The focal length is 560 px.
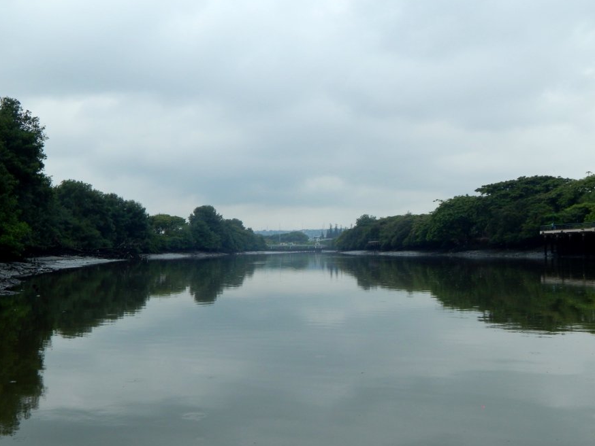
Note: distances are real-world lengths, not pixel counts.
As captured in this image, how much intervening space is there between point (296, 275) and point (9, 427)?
35.2 m

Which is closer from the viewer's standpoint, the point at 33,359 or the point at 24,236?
the point at 33,359

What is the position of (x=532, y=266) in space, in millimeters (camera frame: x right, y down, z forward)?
(19451, 3635, 46091)

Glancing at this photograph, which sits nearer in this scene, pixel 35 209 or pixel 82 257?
pixel 35 209

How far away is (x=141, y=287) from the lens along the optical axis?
29.3 meters

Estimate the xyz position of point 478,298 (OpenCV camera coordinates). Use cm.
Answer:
(699, 292, 2147)

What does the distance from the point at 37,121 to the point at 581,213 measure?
55.8 metres

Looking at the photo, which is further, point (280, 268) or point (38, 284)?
point (280, 268)

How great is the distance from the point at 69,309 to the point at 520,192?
238ft

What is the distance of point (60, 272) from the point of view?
1711 inches

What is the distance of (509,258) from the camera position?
228ft

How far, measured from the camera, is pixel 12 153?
38.9 m

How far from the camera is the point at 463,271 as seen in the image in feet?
135

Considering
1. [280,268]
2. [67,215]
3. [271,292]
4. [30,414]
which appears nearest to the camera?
[30,414]

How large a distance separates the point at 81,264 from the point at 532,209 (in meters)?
54.1

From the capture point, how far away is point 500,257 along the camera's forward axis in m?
74.2

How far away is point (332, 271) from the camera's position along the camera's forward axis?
153 feet

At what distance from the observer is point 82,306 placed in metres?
20.2

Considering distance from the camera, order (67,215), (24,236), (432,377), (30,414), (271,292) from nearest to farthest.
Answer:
1. (30,414)
2. (432,377)
3. (271,292)
4. (24,236)
5. (67,215)

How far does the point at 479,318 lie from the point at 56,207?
57.5 meters

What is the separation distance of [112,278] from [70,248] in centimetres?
3561

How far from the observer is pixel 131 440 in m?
6.79

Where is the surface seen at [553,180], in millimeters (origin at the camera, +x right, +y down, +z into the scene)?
(35853, -5960, 78207)
